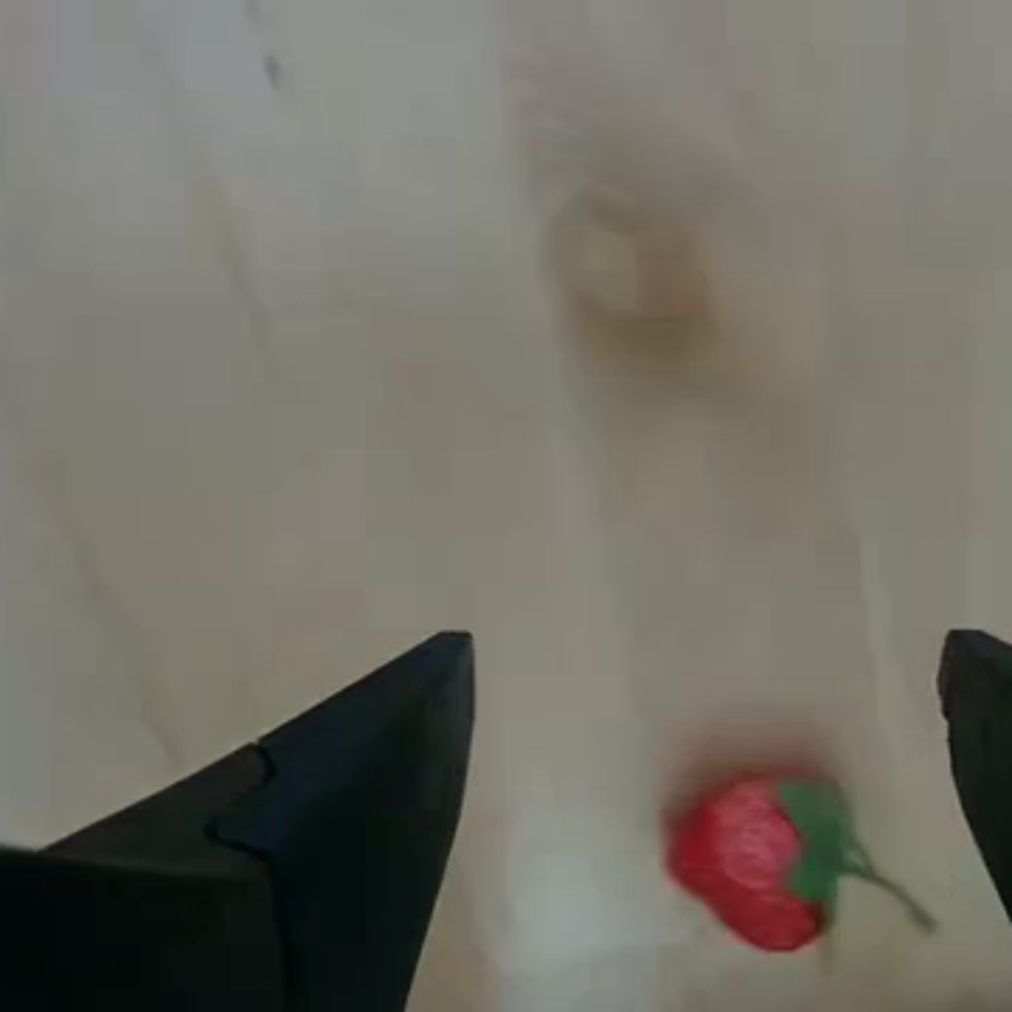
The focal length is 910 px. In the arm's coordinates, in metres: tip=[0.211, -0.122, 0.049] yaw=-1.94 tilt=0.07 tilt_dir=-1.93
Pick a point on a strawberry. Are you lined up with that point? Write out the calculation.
Strawberry: pixel (763, 853)
Spot straight below the gripper: (634, 509)
Gap right in the picture ≈ 0.023 m
Gap up in the picture ≈ -0.061 m
Picture right, in the arm's axes = (cos(yaw), sin(yaw)) = (cos(-1.94), sin(-1.94)) = (-0.361, -0.933)
Picture up, in the arm's axes = (-sin(yaw), cos(yaw)) = (0.933, -0.361)
Move = gap right × picture right + gap up × picture up = 0.023 × (-0.361, -0.933) + (-0.061) × (0.933, -0.361) = (-0.065, 0.001) m
Goal = tip + move = (0.211, -0.122) + (-0.065, 0.001) = (0.146, -0.121) m
Length of the move = √((-0.065)² + 0.001²) = 0.065 m
Lined up (within 0.02 m)? 0.065 ≥ 0.02, so no
